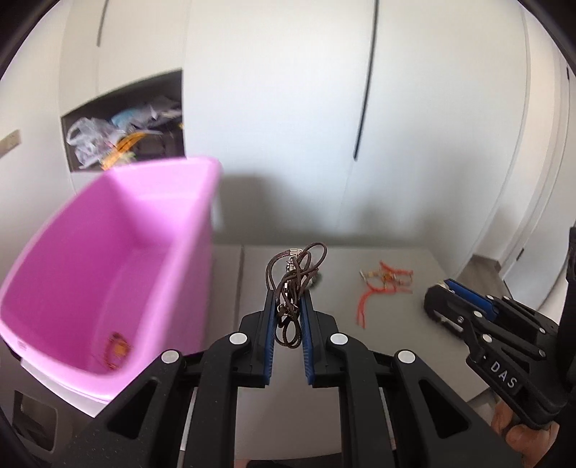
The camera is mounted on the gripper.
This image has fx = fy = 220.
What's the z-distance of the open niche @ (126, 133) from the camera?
71.3 centimetres
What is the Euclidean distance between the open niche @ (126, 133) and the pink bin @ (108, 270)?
79.1 centimetres
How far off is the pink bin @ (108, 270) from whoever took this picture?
30.3 centimetres
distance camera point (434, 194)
51.8 centimetres
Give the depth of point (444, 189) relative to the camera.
49.8 centimetres
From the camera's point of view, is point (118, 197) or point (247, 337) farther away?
Point (118, 197)
